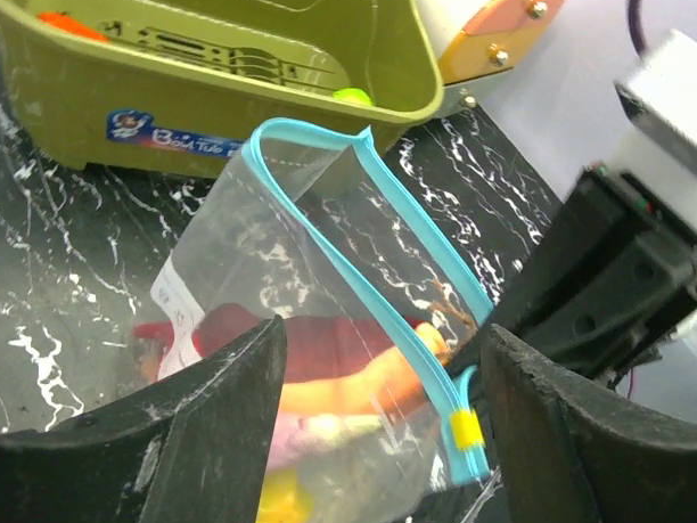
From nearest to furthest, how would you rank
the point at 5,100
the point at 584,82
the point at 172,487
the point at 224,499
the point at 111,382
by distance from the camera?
the point at 172,487
the point at 224,499
the point at 111,382
the point at 5,100
the point at 584,82

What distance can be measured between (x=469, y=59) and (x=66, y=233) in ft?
1.59

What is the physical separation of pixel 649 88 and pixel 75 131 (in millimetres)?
413

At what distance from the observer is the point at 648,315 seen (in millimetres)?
188

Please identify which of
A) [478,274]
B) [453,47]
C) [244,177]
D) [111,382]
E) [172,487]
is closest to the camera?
[172,487]

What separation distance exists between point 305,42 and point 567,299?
551 mm

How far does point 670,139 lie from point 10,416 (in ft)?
1.41

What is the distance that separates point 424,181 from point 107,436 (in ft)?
2.05

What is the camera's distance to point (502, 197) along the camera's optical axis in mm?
723

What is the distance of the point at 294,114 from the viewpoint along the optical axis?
0.41 m

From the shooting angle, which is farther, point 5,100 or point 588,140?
point 588,140

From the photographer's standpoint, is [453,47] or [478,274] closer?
[453,47]

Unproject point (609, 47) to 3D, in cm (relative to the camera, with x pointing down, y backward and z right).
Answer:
(-31.1, -68.6, 38.0)

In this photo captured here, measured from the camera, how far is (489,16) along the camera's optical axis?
0.54 m

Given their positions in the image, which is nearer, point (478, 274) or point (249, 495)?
point (249, 495)

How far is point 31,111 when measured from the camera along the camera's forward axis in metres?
0.41

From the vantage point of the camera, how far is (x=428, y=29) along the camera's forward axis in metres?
0.57

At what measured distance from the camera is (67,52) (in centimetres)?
33.7

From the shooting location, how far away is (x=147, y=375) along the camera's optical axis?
406mm

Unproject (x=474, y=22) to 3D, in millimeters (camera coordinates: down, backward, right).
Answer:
(-266, -539, 141)

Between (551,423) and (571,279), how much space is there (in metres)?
0.14

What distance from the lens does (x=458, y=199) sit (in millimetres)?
677

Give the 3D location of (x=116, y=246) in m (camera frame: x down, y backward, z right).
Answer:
(-0.013, -0.449, -0.202)
